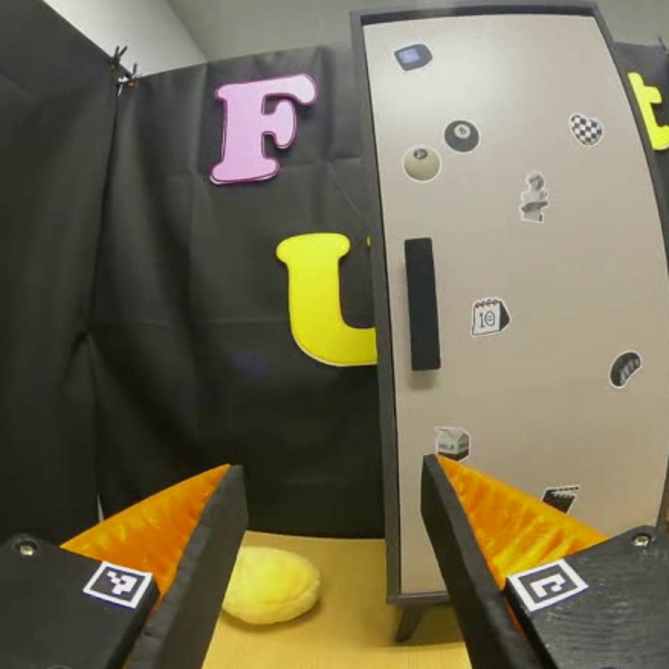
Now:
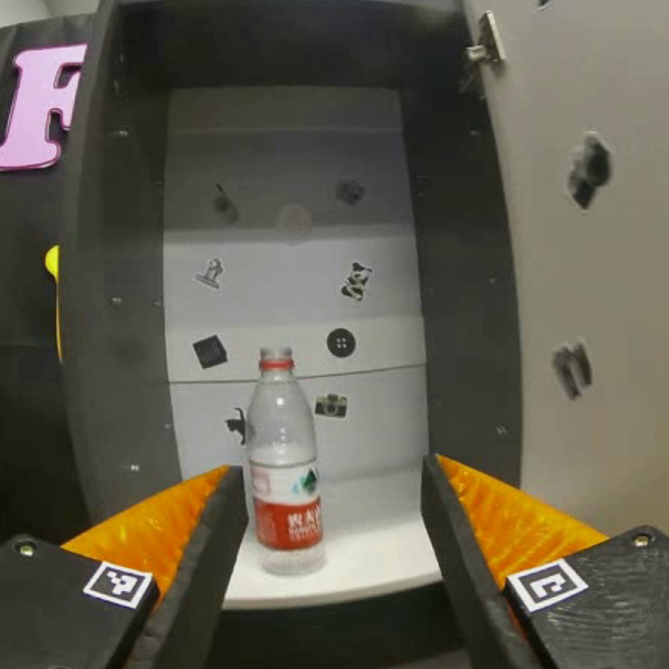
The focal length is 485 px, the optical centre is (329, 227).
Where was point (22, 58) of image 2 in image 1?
[224, 91]
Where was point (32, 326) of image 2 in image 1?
[269, 311]
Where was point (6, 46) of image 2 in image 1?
[201, 81]
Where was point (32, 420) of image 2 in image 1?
[264, 391]
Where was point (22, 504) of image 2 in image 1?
[242, 467]
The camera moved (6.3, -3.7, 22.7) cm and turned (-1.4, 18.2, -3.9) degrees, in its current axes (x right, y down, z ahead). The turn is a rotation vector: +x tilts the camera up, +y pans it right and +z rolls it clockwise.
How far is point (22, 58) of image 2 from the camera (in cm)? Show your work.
Same point in image 1: (224, 91)
Lens distortion: too large to triangulate
Depth by eye: about 96.0 cm
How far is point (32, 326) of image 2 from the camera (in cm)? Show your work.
Same point in image 1: (269, 311)
Lens distortion: too large to triangulate
Depth by eye: about 77.5 cm
